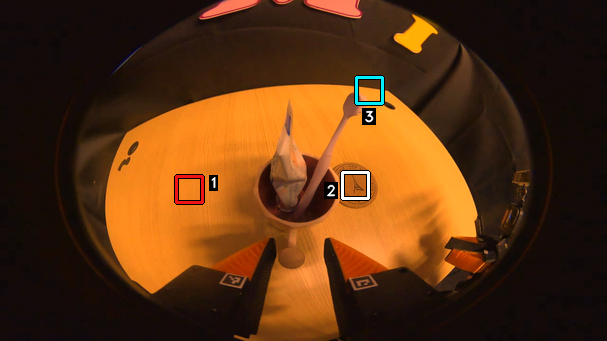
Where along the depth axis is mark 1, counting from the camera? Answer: Relative to the camera, mark 1 sits at a depth of 8.3 inches.
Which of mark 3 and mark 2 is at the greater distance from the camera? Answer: Of mark 3 and mark 2, the one with the larger depth is mark 3.
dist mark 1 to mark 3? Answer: Going straight from mark 1 to mark 3 covers 26.0 inches.
